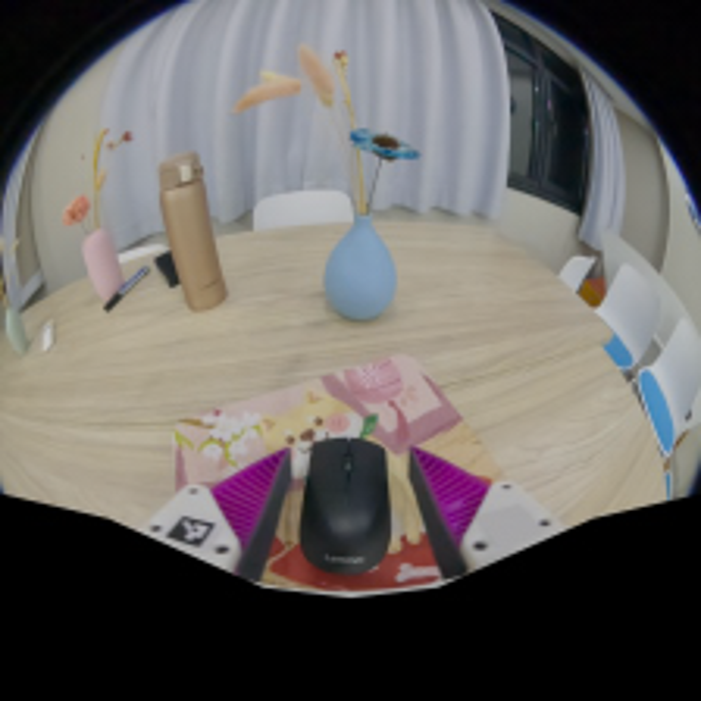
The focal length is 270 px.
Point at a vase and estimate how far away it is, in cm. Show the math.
Location: (361, 273)
Opposite edges: (327, 269), (395, 269)
Size in the image = 395 - 327 = 68 px
Actual size: about 7.5 cm
Depth = focal length * actual size / size in the image = 270 * 7.5 / 68 = 29.8 cm
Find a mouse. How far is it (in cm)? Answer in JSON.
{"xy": [345, 514], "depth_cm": 14.0}
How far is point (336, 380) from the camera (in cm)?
26.2
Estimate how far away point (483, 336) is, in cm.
32.8
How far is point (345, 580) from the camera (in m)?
0.134
